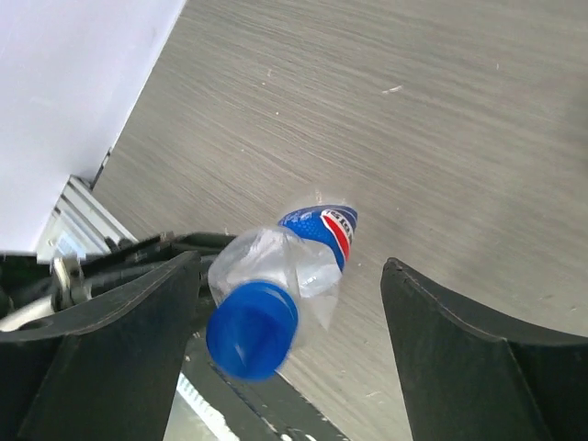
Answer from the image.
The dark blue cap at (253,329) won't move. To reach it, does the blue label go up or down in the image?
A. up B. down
B.
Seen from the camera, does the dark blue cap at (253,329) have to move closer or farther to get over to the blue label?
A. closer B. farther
B.
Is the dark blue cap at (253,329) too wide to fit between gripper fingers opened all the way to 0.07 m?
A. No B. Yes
A.
